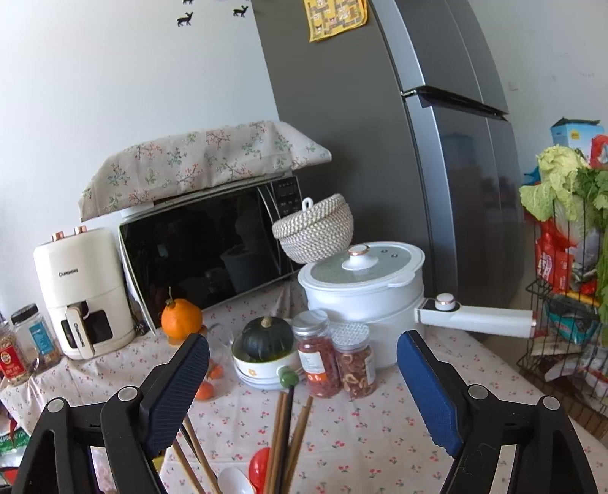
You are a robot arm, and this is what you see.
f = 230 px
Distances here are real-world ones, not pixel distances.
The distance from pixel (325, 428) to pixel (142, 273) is 46.8 centimeters.
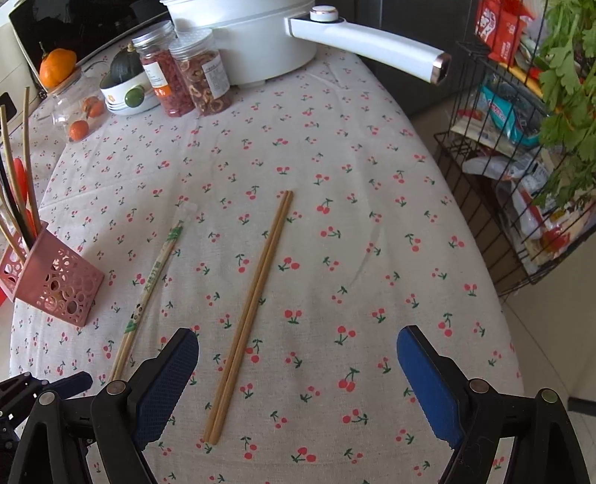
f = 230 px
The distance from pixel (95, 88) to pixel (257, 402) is 59.1 centimeters.
